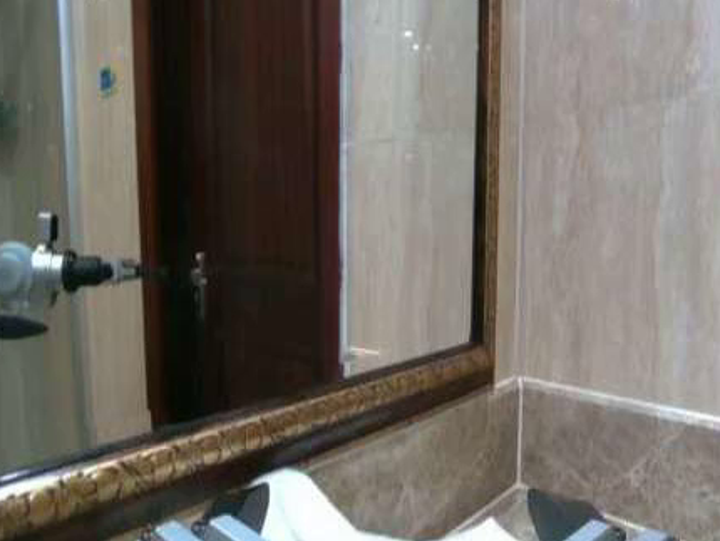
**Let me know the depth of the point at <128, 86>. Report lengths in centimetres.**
159.3 centimetres.

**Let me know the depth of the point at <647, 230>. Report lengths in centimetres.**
68.2 centimetres.

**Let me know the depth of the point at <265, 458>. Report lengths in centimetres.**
43.4 centimetres.

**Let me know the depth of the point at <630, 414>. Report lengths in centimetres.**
68.7 centimetres.

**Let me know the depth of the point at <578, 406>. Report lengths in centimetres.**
73.2 centimetres.

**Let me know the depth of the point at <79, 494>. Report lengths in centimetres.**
32.7 centimetres.

